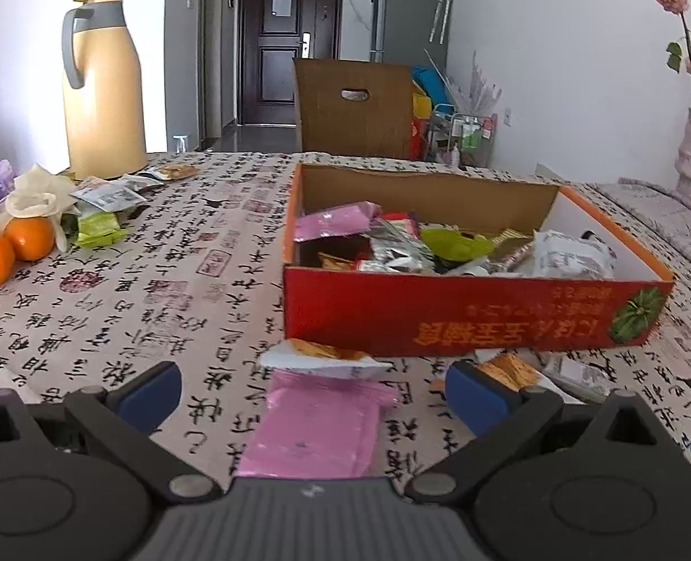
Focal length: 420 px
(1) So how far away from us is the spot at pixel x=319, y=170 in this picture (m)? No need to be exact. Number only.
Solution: 0.43
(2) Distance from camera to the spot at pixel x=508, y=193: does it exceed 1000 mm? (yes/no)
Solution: no
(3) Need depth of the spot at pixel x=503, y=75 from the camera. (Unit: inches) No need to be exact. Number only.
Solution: 73
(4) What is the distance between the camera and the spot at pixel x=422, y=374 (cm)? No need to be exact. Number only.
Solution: 27
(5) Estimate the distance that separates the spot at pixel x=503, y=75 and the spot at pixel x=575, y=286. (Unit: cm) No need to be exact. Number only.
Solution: 202
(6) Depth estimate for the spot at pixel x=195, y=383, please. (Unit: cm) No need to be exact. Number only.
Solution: 24
